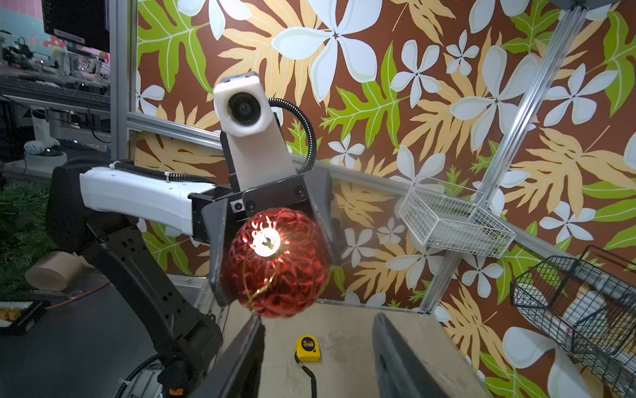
From where this photo was taken, how far away is the surface at column 391, row 23 in inches?
21.2

How far off is the surface at column 289, row 179 from whoever took this picture in inches?
7.1

In this picture, how far from the camera is the surface at column 127, row 181 in inches?
11.8

How far apart, point to point, are the surface at column 289, row 179 and the surface at column 349, row 103 in inches?
18.7

How far is the surface at column 465, row 107 from me, looking through this camera in inches?
25.4

Calculate the distance from the surface at column 178, row 316 to the surface at column 456, row 156. Give it in inches.
31.3

Work out how far the surface at column 349, row 103 is from the camera's viewpoint. Give it in inches.
23.2

